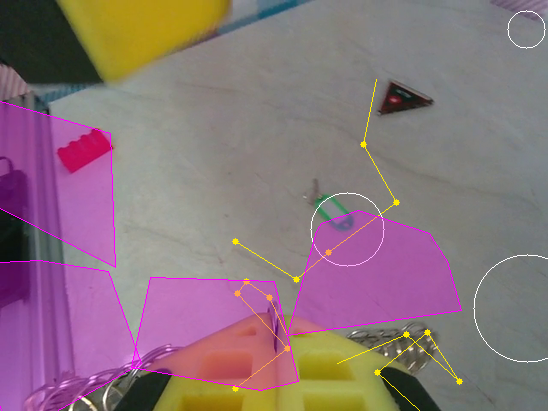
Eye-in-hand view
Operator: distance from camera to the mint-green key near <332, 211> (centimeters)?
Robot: 33.9 centimetres
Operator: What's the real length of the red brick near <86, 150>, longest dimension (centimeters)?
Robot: 6.4 centimetres
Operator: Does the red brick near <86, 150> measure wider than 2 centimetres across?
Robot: yep
